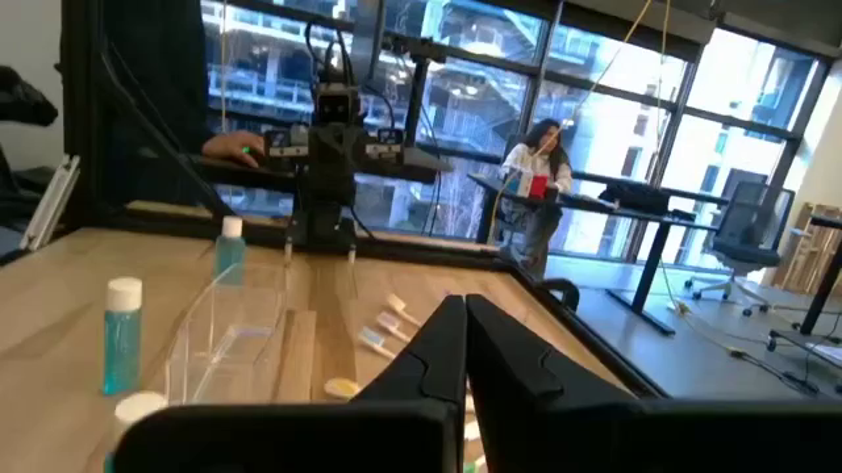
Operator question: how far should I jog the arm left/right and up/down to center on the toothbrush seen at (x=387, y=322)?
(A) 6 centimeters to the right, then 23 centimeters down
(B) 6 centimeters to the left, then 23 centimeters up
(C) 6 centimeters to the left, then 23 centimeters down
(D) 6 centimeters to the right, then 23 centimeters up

C

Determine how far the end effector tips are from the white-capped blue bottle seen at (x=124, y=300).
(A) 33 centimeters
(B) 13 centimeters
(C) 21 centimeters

A

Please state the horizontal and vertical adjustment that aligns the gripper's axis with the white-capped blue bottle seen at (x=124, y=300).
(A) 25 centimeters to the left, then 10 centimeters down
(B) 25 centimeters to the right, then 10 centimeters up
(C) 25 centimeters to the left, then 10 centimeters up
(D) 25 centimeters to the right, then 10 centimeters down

A

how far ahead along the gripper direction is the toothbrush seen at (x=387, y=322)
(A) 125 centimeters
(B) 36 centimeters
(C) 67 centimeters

B

